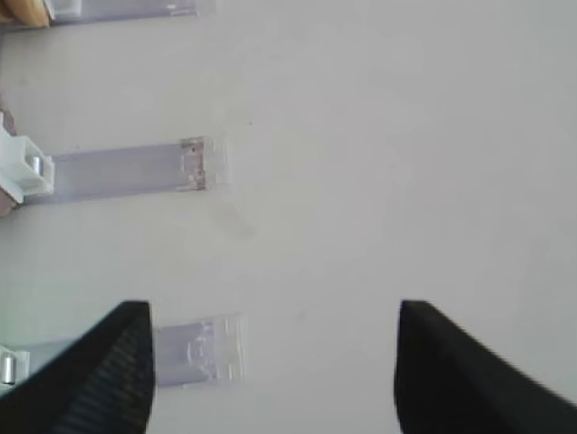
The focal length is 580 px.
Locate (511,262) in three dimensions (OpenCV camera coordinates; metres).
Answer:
(0.138, 0.028, 0.366)

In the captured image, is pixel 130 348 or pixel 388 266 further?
pixel 388 266

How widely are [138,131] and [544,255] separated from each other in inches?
11.03

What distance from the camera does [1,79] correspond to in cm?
42.6

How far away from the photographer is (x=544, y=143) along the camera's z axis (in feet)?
1.306

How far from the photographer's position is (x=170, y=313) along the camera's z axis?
0.354 m

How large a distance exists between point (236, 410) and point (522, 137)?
0.851 feet

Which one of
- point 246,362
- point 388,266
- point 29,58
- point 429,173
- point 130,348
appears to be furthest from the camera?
point 29,58

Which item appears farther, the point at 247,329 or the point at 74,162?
the point at 74,162

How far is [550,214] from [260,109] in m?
0.204

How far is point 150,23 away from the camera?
17.44 inches

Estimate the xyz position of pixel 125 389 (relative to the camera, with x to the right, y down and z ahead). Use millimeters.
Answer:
(-29, 30, 101)

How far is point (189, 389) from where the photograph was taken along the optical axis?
0.336 metres

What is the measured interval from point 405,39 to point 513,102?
0.090 meters

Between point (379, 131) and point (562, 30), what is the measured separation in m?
0.162

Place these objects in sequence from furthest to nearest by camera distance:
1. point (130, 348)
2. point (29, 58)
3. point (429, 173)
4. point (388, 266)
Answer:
point (29, 58)
point (429, 173)
point (388, 266)
point (130, 348)

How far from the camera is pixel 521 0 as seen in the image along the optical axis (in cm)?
44.7

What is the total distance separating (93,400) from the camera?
86mm

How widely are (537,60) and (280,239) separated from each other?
0.753ft

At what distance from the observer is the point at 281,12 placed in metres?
0.446

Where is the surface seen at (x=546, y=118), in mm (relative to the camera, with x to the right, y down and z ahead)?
(177, -68, 405)

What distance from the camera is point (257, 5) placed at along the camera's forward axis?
449mm

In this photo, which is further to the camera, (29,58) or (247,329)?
(29,58)
